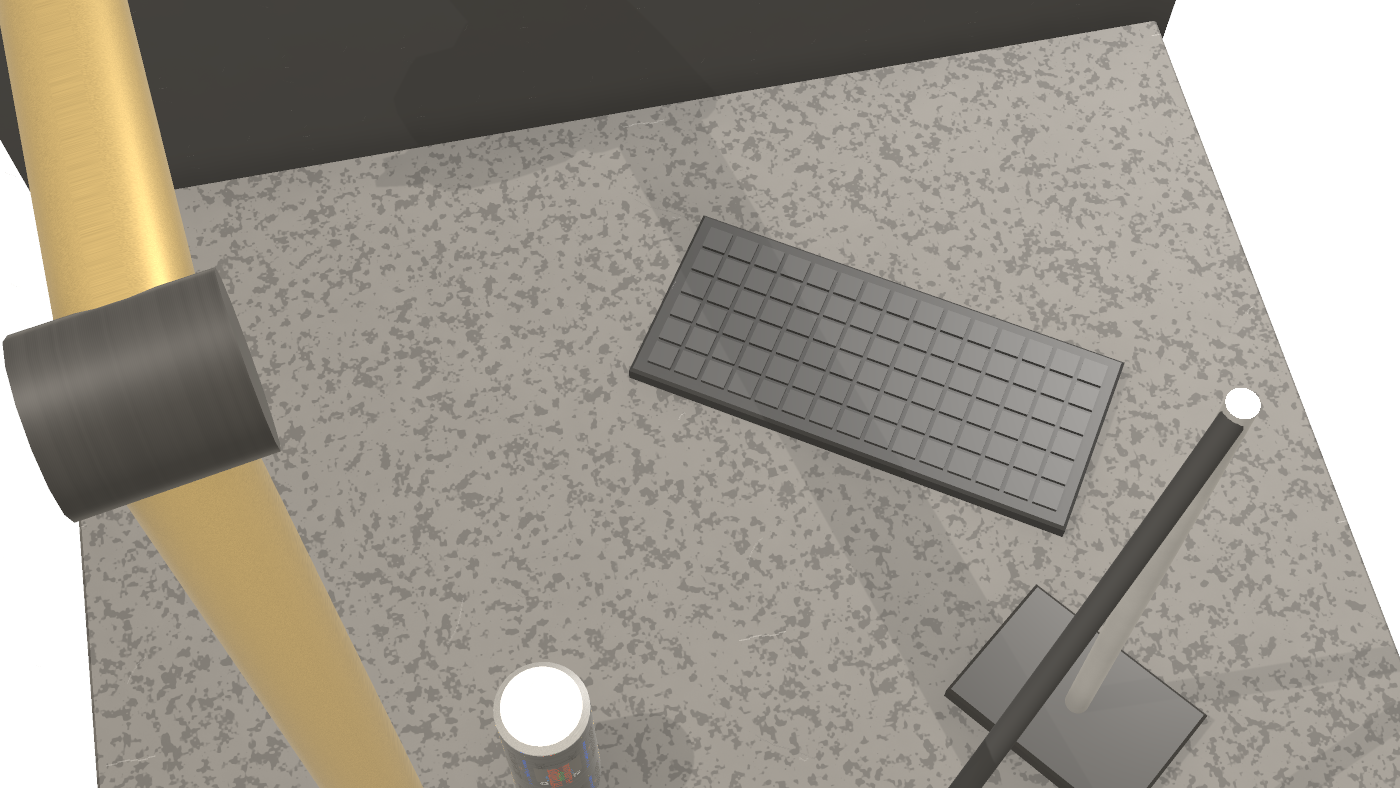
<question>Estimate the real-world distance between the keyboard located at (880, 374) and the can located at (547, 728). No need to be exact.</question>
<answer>The direct distance between the keyboard located at (880, 374) and the can located at (547, 728) works out to 0.4 meters.</answer>
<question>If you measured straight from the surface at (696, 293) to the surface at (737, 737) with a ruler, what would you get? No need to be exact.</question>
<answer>The distance separating the surface at (696, 293) and the surface at (737, 737) is roughly 0.3 meters.</answer>
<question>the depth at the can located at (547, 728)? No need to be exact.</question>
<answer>The estimated depth of the can located at (547, 728) from the camera is 1.1 meters.</answer>
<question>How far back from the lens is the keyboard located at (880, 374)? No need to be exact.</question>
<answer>The range from the camera to the keyboard located at (880, 374) is 1.3 meters.</answer>
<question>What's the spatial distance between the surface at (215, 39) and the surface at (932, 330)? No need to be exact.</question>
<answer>The Euclidean distance from the surface at (215, 39) to the surface at (932, 330) measures 0.5 meters.</answer>
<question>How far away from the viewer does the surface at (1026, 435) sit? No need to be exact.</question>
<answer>Along the camera's viewing axis, the surface at (1026, 435) is 1.3 meters out.</answer>
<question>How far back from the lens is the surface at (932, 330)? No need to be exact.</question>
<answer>The surface at (932, 330) is at a depth of 1.3 meters.</answer>
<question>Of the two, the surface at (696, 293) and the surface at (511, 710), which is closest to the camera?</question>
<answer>When the surface at (696, 293) and the surface at (511, 710) are compared by distance to the camera, the closer is the surface at (511, 710).</answer>
